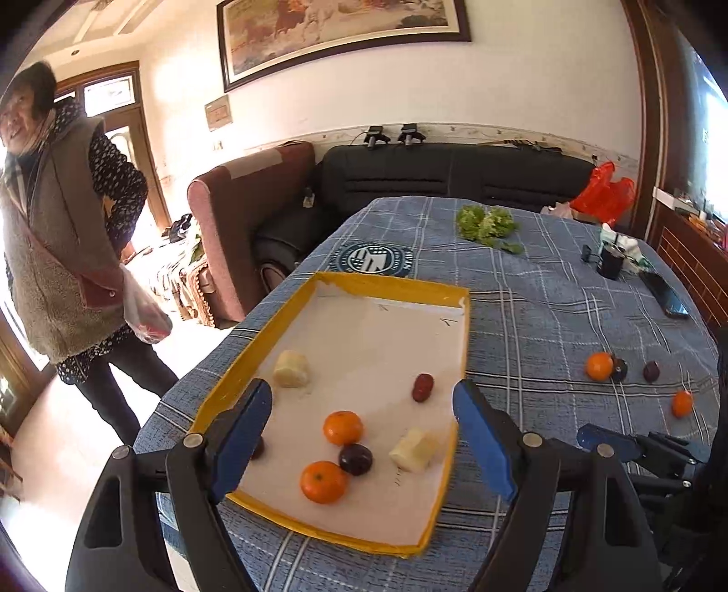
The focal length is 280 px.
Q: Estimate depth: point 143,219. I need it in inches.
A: 90 in.
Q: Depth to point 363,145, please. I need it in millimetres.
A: 1555 mm.
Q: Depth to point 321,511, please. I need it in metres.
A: 0.18 m.
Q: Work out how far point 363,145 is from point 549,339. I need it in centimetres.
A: 165 cm.
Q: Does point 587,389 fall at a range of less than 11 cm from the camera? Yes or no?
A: No.
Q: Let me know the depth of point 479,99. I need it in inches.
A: 49 in.
